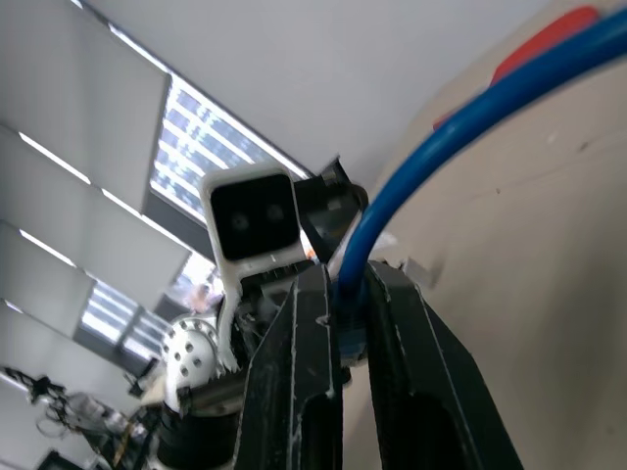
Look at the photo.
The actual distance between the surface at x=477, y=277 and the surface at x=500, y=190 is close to 10 centimetres.
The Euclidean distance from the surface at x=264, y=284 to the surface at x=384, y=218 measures 12 centimetres.
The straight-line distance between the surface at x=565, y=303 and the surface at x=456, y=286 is 10 centimetres.
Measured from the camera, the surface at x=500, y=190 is 35 centimetres away.
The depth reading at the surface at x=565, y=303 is 22 centimetres.
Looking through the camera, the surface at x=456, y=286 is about 32 centimetres away.
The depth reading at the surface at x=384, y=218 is 7 centimetres.
